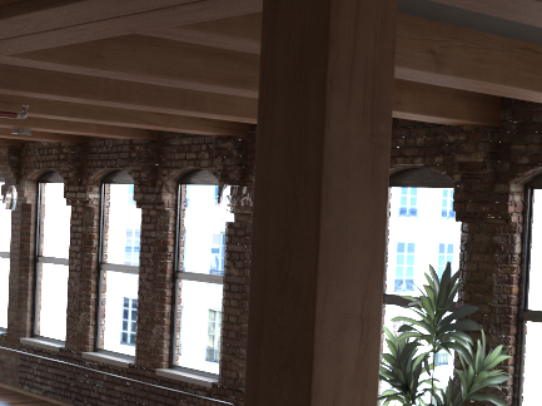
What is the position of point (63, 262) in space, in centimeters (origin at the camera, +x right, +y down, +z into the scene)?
(-255, 73, 1351)

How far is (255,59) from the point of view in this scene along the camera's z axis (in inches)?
271

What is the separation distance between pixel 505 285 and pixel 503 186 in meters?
0.76

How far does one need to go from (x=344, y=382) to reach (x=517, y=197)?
5.53 metres

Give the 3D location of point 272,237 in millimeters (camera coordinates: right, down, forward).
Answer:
(3, 104, 3318)

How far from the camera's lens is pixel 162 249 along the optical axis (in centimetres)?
1181

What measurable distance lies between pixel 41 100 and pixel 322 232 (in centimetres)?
643

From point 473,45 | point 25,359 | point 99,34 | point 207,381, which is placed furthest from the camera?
point 25,359

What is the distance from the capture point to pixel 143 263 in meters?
12.0

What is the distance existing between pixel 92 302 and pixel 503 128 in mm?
6074

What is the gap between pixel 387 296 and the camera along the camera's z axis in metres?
9.56

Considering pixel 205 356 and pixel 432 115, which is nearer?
pixel 432 115

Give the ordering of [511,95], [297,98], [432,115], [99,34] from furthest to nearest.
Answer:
[432,115] > [511,95] > [99,34] > [297,98]

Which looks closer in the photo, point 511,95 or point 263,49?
point 263,49

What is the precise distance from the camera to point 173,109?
8.31m

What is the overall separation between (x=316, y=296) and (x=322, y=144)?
0.43m

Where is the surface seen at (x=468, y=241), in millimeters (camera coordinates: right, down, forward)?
(1545, 303, 8758)

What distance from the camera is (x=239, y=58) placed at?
6.80 metres

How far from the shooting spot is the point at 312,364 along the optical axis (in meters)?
3.18

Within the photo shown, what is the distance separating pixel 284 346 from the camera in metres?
3.26

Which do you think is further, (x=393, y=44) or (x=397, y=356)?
(x=397, y=356)

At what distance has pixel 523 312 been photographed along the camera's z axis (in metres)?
8.53

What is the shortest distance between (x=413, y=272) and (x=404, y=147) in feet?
3.48
